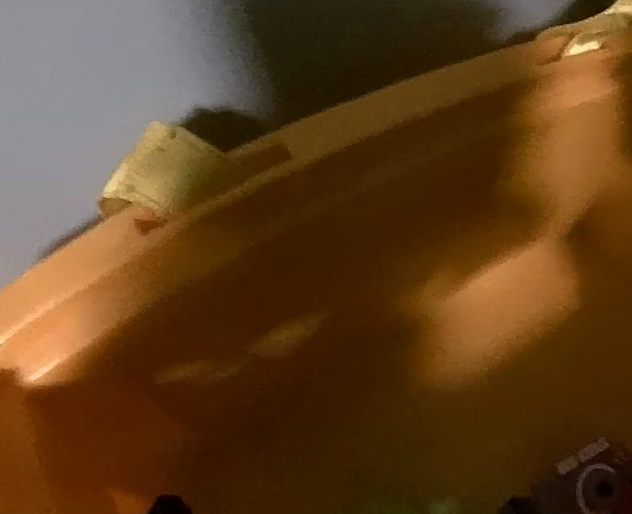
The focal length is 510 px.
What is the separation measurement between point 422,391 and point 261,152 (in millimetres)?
145

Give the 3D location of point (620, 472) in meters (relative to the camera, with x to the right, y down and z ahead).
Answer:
(0.149, 0.098, 0.198)

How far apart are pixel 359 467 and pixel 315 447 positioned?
0.074ft

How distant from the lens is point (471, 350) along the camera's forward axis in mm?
238

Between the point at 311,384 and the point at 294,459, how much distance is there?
1.43 inches

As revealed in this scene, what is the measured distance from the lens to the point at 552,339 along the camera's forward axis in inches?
9.31

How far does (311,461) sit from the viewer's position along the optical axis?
8.65 inches

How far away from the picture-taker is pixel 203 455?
22.2cm

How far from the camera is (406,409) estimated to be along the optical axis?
0.745ft

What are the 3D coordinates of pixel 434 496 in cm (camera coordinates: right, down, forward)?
(5.4, 10.7, 20.8)

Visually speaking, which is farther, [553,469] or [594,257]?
[594,257]

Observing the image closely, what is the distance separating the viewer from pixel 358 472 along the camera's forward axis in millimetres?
216

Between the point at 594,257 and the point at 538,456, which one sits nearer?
the point at 538,456

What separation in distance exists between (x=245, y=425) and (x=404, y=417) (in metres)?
0.075

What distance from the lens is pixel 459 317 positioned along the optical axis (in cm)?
24.5

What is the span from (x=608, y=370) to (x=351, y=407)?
13.7 centimetres

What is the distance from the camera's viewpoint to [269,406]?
229mm

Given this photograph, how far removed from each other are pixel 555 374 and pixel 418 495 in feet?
0.302

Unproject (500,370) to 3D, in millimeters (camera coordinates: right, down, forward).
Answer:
(90, 53, 232)

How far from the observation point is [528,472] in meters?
0.209
